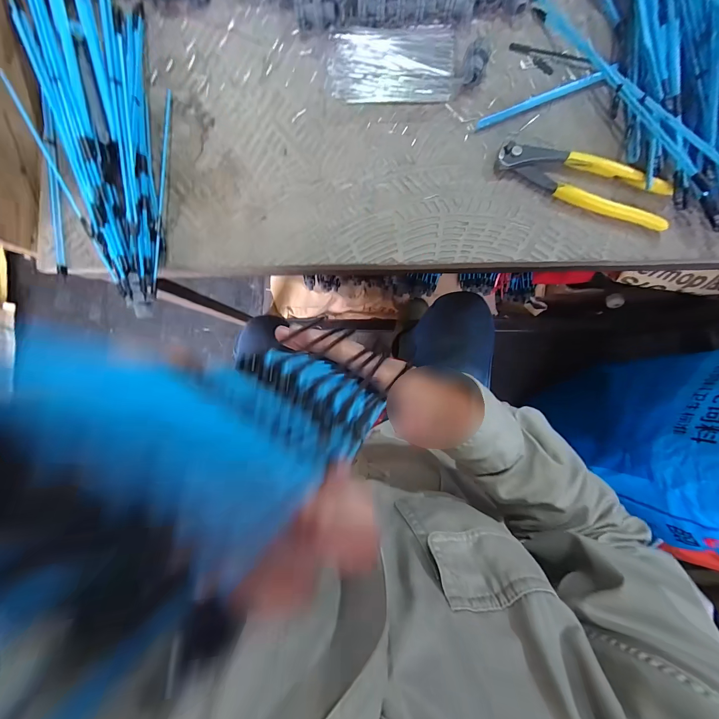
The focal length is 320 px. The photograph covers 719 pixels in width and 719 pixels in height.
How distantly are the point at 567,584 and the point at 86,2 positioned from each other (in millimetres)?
637

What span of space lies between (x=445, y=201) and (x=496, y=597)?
32.1 centimetres

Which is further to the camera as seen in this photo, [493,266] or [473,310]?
[473,310]

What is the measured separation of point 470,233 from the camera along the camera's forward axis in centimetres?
31.2

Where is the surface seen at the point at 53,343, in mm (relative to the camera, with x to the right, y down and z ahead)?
(-1012, -54, 1055)

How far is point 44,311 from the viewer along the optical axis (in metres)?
1.094

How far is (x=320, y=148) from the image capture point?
32.2cm

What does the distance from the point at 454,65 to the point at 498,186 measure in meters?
0.126

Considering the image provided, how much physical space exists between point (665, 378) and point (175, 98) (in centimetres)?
87.3

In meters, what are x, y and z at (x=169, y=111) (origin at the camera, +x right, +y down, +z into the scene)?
(-0.193, -0.252, 0.324)

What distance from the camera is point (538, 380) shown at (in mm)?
1006

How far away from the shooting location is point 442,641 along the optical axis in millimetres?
159

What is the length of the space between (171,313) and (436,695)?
1167 millimetres

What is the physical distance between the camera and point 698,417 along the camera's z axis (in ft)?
1.678

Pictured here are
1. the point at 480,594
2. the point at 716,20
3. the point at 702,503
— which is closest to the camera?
the point at 480,594

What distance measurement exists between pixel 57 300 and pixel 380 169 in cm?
133.1

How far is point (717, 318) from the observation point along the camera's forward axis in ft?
2.608

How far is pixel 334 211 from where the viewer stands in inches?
12.60

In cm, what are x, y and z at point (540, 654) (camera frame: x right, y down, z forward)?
(8.9, 14.5, 15.7)

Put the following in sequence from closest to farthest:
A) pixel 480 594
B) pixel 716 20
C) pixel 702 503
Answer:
pixel 480 594, pixel 716 20, pixel 702 503

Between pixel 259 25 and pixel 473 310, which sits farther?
pixel 473 310

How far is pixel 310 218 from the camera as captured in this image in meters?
0.320
